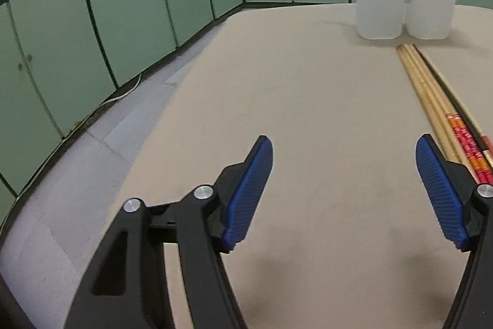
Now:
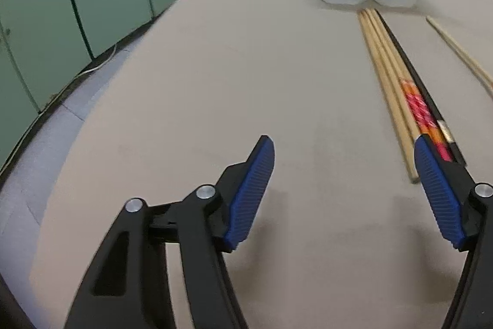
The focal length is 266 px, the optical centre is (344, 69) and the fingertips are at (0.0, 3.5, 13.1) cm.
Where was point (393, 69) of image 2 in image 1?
[439, 105]
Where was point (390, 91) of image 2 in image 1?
[439, 127]
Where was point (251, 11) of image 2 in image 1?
[292, 51]
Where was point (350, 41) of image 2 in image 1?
[394, 78]
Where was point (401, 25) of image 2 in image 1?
[440, 59]
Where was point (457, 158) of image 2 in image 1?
out of view
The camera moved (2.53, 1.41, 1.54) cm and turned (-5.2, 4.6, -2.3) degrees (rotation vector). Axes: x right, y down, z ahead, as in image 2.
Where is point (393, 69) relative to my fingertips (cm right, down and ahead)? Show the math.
In image 1: (439, 105)
Lens distortion: too large to triangulate
Estimated depth ≈ 23.0 cm
Right of the camera = (x - centre x) × depth / focal length = (393 - 344) × 23.0 / 266 = 4.2 cm
Down from the camera = (y - centre y) × depth / focal length = (69 - 69) × 23.0 / 266 = 0.0 cm
Offset = (right, down, depth) - fingertips = (4.2, 0.0, 23.0) - (0.0, 3.5, 13.1) = (4.2, -3.5, 9.9) cm
Between the fingers? no
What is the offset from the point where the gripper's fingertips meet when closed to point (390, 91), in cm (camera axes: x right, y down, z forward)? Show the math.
In image 1: (439, 127)
Lens distortion: too large to triangulate
Estimated depth ≈ 20.6 cm
Right of the camera = (x - centre x) × depth / focal length = (390 - 344) × 20.6 / 266 = 3.6 cm
Down from the camera = (y - centre y) × depth / focal length = (91 - 69) × 20.6 / 266 = 1.7 cm
Offset = (right, down, depth) - fingertips = (3.6, 1.7, 20.6) - (0.0, 3.5, 13.1) = (3.6, -1.8, 7.5) cm
Between the fingers? no
